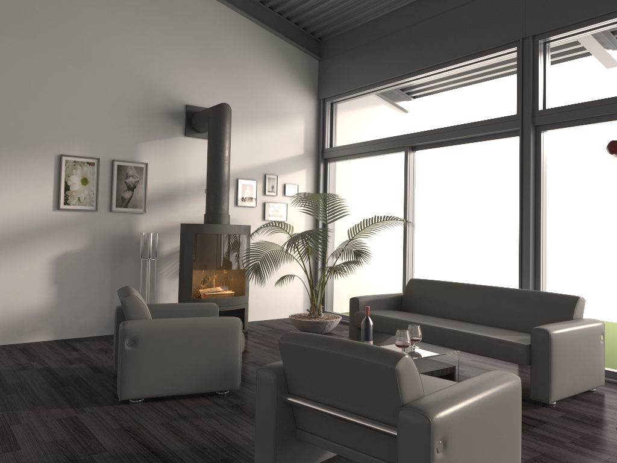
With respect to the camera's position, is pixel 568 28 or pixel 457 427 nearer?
pixel 457 427

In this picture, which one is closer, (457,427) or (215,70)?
(457,427)

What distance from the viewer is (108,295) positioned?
19.2ft

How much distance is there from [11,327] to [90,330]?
2.51 feet

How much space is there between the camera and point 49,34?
18.2ft

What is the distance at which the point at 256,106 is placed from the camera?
704 centimetres

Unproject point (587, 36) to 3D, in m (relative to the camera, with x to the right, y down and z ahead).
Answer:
(3.00, -1.88, 5.76)

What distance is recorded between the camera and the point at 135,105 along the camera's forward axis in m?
6.07

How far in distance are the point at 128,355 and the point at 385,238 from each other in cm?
547

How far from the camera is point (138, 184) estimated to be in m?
6.07

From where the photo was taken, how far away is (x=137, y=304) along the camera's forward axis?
3.71 m

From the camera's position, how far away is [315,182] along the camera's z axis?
25.0 feet

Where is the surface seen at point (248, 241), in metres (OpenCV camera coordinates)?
(-0.70, 0.36, 6.22)

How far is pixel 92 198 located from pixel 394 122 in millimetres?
4846

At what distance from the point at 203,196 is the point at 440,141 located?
2897 mm

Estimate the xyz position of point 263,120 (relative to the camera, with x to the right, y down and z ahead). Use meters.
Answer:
(-0.60, -1.20, 7.10)

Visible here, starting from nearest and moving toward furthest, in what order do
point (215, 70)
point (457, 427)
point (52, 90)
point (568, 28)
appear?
point (457, 427) → point (568, 28) → point (52, 90) → point (215, 70)

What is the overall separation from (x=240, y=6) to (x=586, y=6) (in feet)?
13.5

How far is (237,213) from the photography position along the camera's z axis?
22.4 ft

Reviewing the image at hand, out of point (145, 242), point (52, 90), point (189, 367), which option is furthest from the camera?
point (145, 242)

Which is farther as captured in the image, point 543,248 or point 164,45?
point 164,45

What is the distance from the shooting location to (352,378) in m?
2.17

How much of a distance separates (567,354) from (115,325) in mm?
3419
